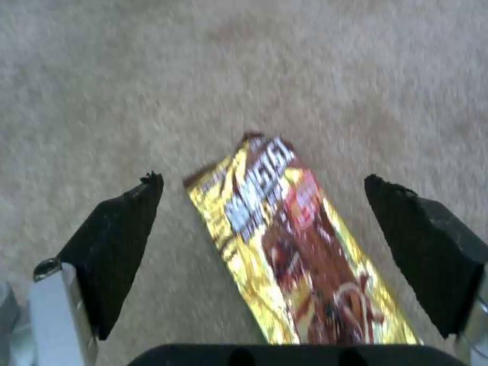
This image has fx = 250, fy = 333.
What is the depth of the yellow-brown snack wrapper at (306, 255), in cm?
13.8
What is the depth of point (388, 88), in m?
0.209
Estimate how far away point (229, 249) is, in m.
0.147
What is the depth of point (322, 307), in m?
0.132
